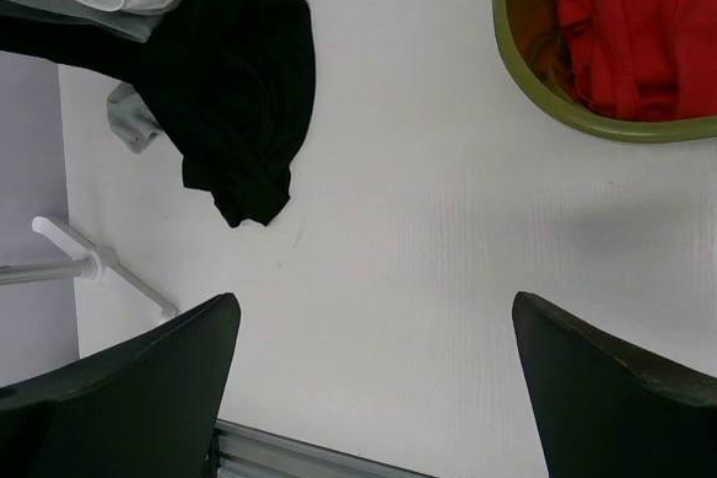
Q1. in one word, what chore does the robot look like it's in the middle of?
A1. laundry

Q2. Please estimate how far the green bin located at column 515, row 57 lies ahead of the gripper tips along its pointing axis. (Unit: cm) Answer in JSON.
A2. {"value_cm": 13.2}

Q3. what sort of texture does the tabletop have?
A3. faint wood-grain lines

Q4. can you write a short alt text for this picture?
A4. a gripper hovers over a white table with a pile of dark and grey clothes and a green tub holding red fabric.

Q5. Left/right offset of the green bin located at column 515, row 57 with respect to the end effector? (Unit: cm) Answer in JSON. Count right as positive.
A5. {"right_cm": 6.6}

